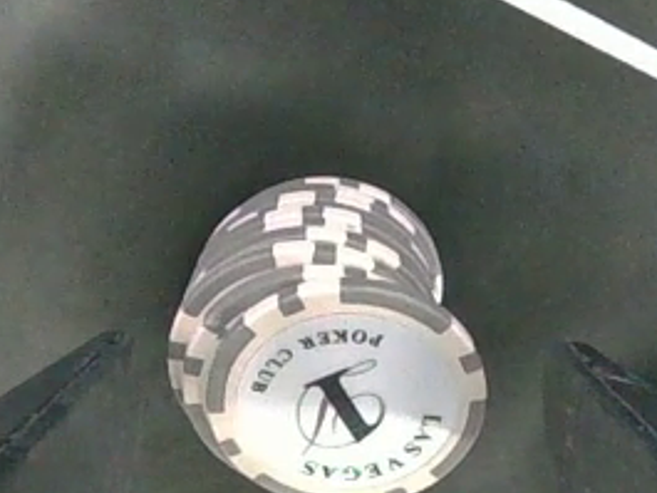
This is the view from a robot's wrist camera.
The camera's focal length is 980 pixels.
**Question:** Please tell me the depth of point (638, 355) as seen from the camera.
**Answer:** About 175mm

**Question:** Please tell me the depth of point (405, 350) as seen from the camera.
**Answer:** About 134mm

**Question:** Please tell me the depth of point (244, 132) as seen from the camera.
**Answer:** About 154mm

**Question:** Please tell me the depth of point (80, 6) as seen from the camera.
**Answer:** About 144mm

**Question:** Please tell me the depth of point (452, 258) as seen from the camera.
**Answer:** About 165mm

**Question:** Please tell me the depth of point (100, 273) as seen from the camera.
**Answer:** About 167mm

